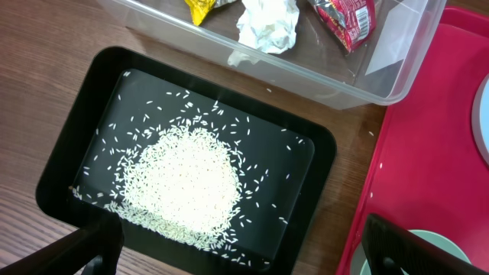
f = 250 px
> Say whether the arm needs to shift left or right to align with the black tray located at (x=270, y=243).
Looks like right.
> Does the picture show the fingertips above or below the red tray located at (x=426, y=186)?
In the picture, the fingertips are below the red tray located at (x=426, y=186).
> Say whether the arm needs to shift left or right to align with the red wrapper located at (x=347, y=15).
Looks like right.
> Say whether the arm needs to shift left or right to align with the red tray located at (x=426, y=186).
Looks like right.
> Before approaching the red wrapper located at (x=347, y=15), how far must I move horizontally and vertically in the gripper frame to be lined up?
Move the gripper 10.5 cm to the right and 7.4 cm up.
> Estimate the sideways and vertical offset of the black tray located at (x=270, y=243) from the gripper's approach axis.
In the end effector's frame, pointing the fingers straight at the black tray located at (x=270, y=243) calls for a shift of 3.0 cm to the right and 16.1 cm down.
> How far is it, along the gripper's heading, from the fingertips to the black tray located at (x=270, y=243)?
That'd be 13.1 cm.
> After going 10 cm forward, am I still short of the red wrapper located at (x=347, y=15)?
Yes.
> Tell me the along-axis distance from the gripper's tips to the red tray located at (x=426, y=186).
Roughly 16.7 cm.
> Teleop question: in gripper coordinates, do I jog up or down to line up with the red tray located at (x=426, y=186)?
In gripper coordinates, the vertical direction toward the red tray located at (x=426, y=186) is down.
